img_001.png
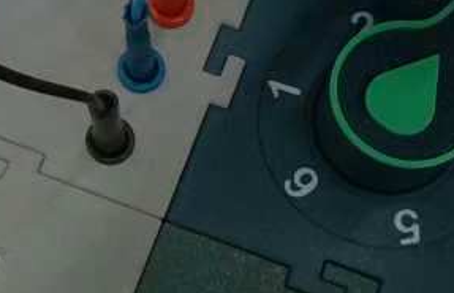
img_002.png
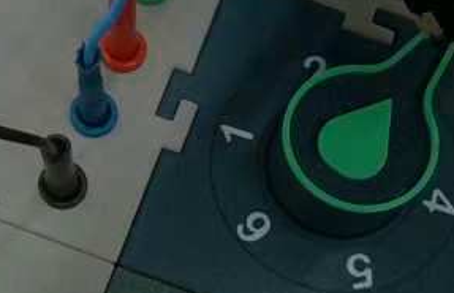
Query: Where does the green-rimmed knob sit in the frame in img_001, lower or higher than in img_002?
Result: Higher.
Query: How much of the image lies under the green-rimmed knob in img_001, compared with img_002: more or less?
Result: More.
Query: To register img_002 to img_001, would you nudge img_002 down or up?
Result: Up.
